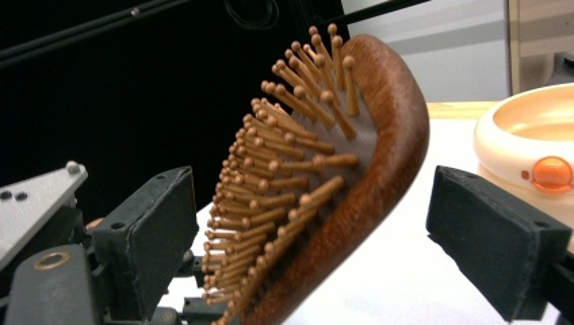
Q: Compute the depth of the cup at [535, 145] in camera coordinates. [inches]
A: Roughly 6.7 in.
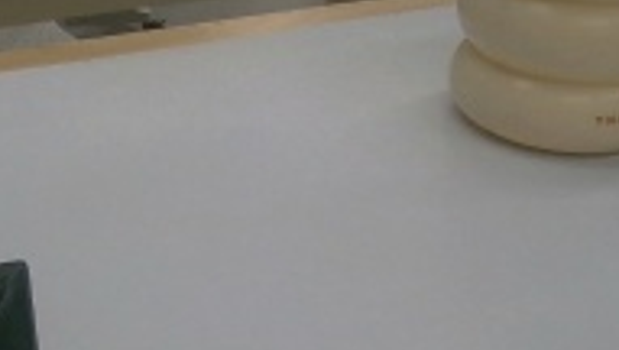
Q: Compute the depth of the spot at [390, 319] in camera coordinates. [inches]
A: Roughly 8.4 in.
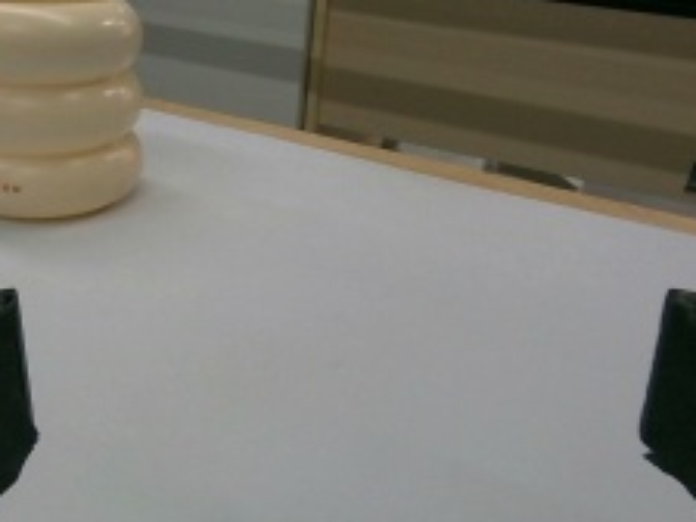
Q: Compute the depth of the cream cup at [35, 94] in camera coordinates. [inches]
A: Roughly 11.4 in.
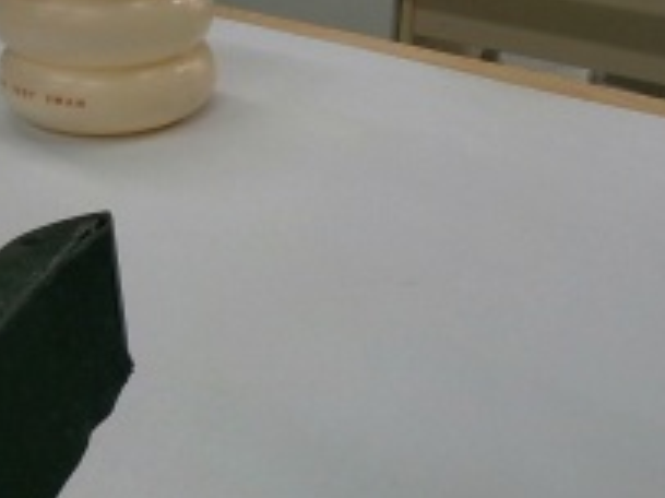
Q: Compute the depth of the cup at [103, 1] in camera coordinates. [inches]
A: Roughly 11.9 in.
